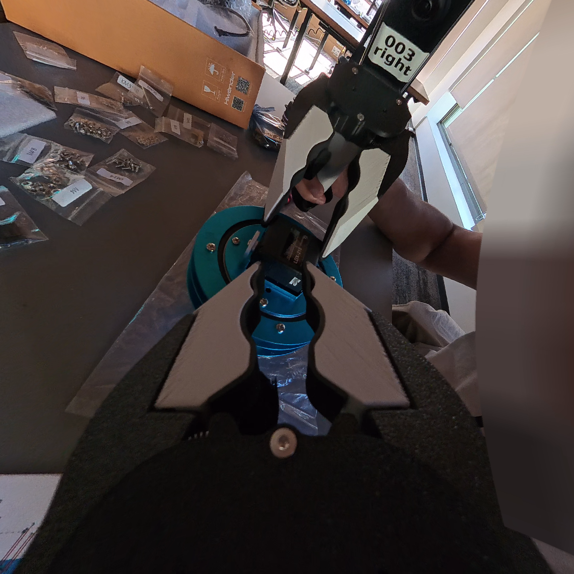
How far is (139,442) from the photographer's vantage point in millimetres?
55

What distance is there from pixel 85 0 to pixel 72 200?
0.26 m

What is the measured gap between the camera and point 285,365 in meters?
0.23

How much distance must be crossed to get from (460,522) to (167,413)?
6.4 cm

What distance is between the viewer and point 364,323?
0.293ft

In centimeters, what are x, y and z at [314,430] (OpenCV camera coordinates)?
(2.4, 12.4, 20.9)

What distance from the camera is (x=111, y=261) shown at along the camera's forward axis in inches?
7.89

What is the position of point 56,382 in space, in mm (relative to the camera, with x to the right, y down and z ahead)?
(-143, 59, 150)

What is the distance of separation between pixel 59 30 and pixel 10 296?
1.139 ft

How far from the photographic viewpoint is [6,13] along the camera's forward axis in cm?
27.2

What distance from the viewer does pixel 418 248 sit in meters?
0.42

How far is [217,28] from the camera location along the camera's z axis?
391 millimetres

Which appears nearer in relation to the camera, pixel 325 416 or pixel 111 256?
pixel 325 416

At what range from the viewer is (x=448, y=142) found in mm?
3516

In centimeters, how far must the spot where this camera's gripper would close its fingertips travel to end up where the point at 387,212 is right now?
30.9

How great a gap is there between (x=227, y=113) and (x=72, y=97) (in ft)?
0.62

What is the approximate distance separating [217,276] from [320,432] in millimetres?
163

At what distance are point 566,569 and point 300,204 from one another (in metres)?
0.38

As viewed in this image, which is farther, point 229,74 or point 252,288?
point 229,74

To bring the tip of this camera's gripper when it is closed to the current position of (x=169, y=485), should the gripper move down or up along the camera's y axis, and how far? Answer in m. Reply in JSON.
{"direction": "down", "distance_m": 0.052}

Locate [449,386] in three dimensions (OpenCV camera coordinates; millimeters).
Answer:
(45, 28, 67)

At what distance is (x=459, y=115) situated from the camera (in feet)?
11.51

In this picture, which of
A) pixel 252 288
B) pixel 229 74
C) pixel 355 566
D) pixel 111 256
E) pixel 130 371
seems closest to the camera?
pixel 355 566

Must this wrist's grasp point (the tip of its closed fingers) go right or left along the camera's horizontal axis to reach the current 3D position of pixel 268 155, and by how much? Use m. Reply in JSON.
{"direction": "left", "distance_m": 0.030}

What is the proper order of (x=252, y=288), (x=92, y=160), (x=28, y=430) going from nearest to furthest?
(x=252, y=288), (x=28, y=430), (x=92, y=160)

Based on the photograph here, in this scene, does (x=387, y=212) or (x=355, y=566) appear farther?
(x=387, y=212)

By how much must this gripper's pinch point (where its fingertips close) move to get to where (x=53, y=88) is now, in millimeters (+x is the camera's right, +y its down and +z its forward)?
(-252, -200, 107)
